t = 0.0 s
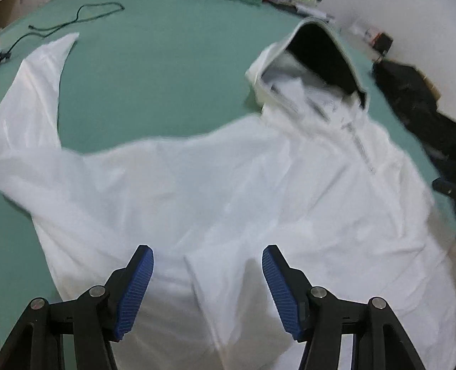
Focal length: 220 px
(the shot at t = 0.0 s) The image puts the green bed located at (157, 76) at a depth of 226mm.
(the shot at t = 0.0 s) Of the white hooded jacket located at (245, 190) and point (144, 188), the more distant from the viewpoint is the white hooded jacket located at (245, 190).
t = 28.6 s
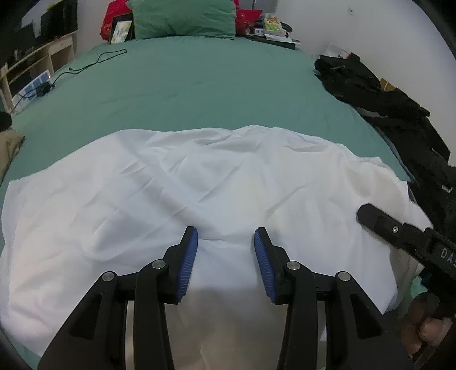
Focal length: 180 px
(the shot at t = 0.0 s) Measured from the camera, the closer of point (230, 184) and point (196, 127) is point (230, 184).
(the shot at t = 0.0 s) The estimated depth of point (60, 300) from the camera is 91mm.
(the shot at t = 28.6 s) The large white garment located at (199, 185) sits 133mm from the camera.
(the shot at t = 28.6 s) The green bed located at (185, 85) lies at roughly 258mm from the camera.
